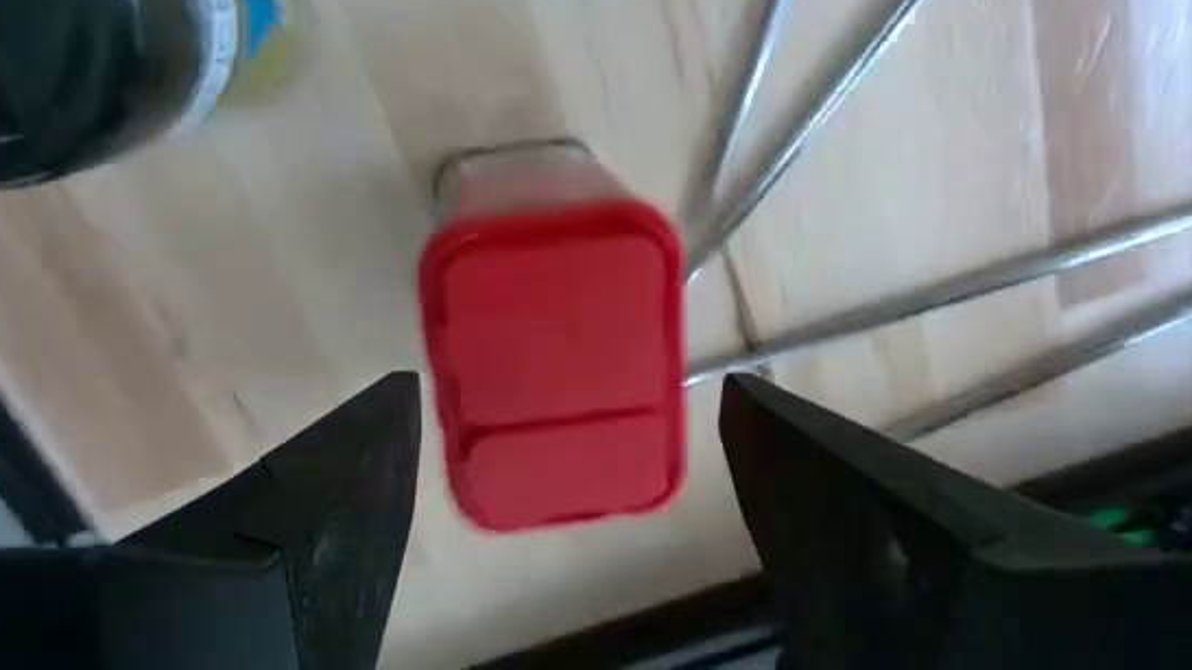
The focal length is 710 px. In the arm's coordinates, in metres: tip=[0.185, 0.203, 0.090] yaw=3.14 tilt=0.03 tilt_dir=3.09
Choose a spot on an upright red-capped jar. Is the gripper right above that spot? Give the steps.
Upright red-capped jar: pixel (551, 365)
Where the gripper would land: (564, 348)
Gap right in the image ≈ -0.002 m
Gap up in the image ≈ -0.003 m
Image right, in the arm's axes = (cos(yaw), sin(yaw)) = (cos(3.14), sin(3.14)) = (-1.000, 0.002)
Image up, in the arm's axes = (-sin(yaw), cos(yaw)) = (-0.002, -1.000)
Move = gap right × image right + gap up × image up = -0.002 × (-1.000, 0.002) + (-0.003) × (-0.002, -1.000) = (0.002, 0.003) m
New position = tip + move = (0.185, 0.203) + (0.002, 0.003) = (0.187, 0.206) m
Length of the move = √(0.002² + 0.003²) = 0.004 m
Lined up (within 0.02 m)? 0.004 < 0.02, so yes
